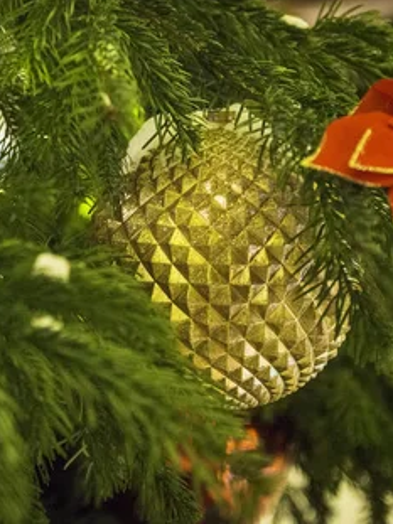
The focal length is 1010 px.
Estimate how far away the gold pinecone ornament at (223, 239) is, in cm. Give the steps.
Opposite edges: (149, 118), (280, 399)
Real span ≈ 13.9 cm
Span in pixels = √((280 − 149)² + (399 − 118)²) = 310 px
Depth = focal length × real span / span in pixels = 1010 × 13.9 / 310 = 45.3 cm
